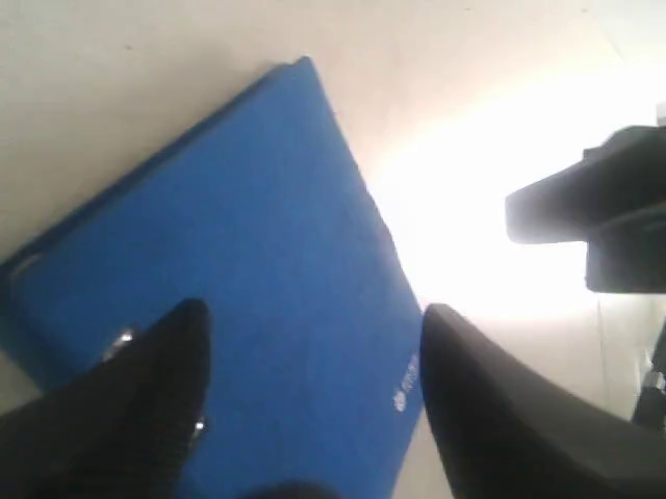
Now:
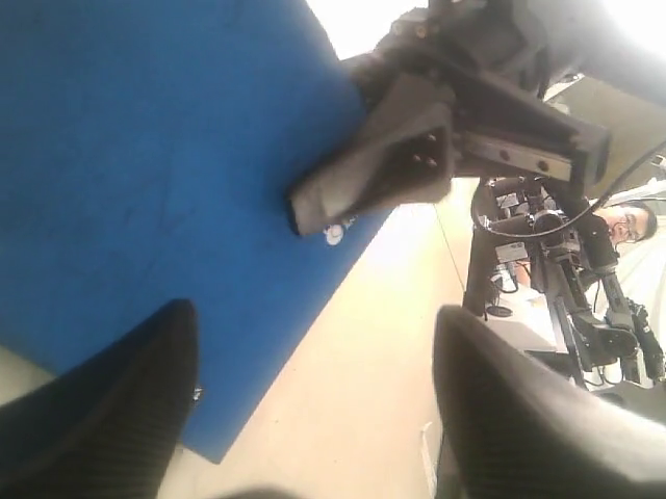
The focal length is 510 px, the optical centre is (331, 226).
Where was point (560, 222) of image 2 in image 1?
out of view
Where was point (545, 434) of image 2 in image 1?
on the gripper
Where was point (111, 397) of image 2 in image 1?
on the gripper
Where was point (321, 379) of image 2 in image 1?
out of view
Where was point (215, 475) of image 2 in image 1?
out of view
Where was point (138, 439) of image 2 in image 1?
on the gripper
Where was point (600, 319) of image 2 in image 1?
out of view
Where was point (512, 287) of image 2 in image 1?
out of view
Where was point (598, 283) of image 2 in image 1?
out of view
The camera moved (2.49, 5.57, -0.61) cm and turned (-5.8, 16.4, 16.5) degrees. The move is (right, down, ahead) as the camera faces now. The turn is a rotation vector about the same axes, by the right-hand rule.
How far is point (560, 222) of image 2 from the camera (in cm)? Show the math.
In image 1: out of view, so can't triangulate
Depth ≈ 108.1 cm
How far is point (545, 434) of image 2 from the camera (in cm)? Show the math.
In image 1: it moves with the camera, so can't triangulate
Depth ≈ 7.2 cm
